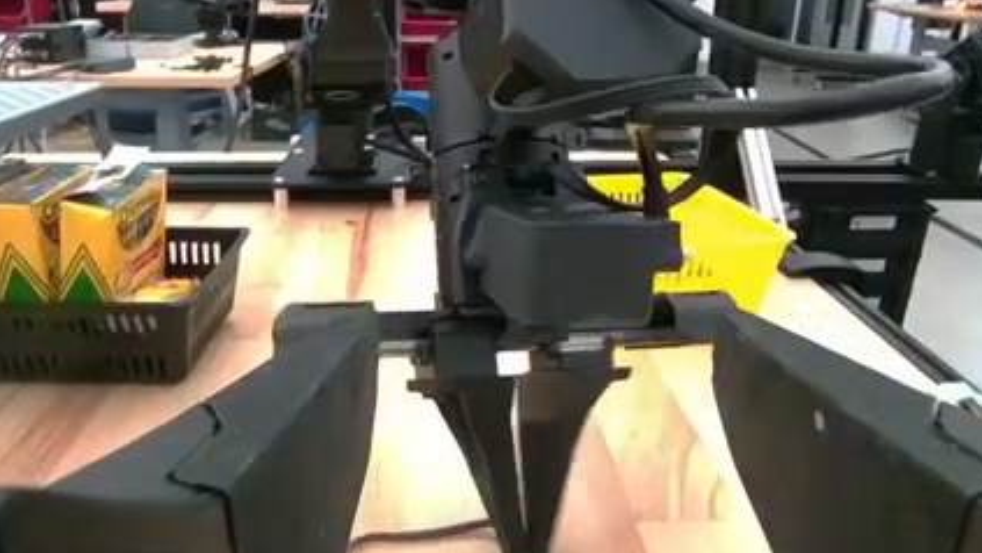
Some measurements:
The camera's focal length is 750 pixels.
**Question:** Which direction and how far sideways to align the fingertips with the yellow tray near (737, 242)?
[a] left by 0.146m [b] right by 0.146m
**Answer:** [b] right by 0.146m

**Question:** the yellow-and-green crayon box near (112, 214) less than 0.48m from the end effector fingertips
[a] Yes [b] No
**Answer:** [a] Yes

**Question:** The yellow tray near (737, 242) — how far ahead of the fingertips along the approach axis?
[a] 0.335m [b] 0.199m [c] 0.952m [d] 0.565m
**Answer:** [a] 0.335m

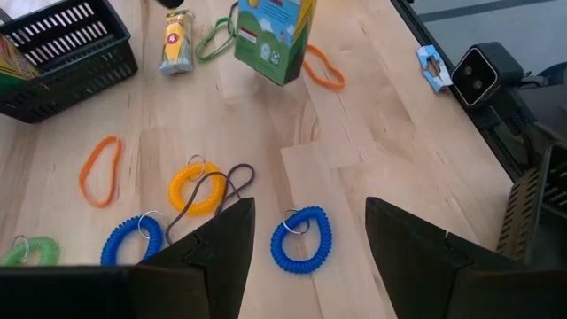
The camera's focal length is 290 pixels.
**Question:** Which direction and how far sideways to align the fingertips with the yellow-and-green crayon box near (275, 20)?
[a] left by 0.020m [b] right by 0.020m
**Answer:** [a] left by 0.020m

**Question:** the yellow coil near (190, 173) less than 0.078m from the end effector fingertips
[a] No [b] Yes
**Answer:** [a] No

**Question:** The green coil near (44, 245) — how far ahead of the fingertips along the approach axis?
[a] 0.110m [b] 0.058m
**Answer:** [a] 0.110m

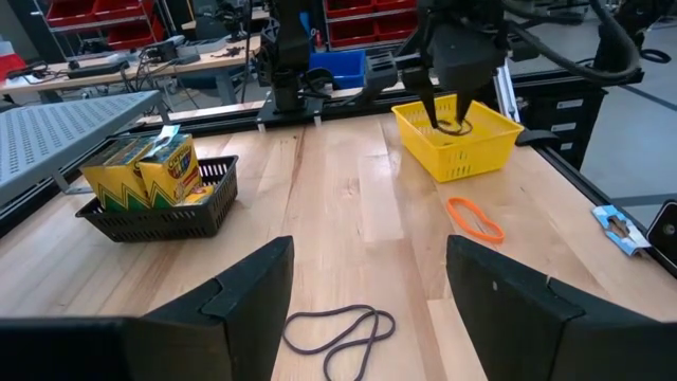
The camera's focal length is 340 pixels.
**Question:** Which direction and how far sideways to align the fingertips with the yellow tray near (457, 158)?
[a] left by 0.126m [b] right by 0.126m
**Answer:** [b] right by 0.126m

**Question:** the yellow-and-green crayon box near (111, 173) less than 0.87m from the end effector fingertips
[a] Yes [b] No
**Answer:** [a] Yes

**Question:** The yellow tray near (457, 158) — how far ahead of the fingertips along the approach axis?
[a] 0.089m [b] 0.163m [c] 0.298m [d] 0.049m
**Answer:** [c] 0.298m

